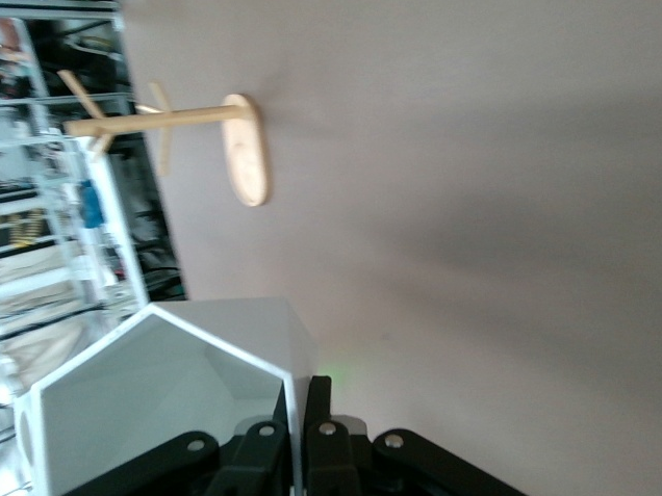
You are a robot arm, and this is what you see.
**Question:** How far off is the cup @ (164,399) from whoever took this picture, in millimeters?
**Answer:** 171

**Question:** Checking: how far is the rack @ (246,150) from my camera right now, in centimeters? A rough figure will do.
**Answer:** 83

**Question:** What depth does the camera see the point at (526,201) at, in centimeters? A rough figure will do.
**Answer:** 39

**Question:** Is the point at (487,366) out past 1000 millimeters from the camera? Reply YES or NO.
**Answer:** NO.

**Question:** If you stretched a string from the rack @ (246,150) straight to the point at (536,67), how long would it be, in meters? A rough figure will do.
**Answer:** 0.60

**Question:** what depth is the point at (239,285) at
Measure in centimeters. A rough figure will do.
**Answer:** 112

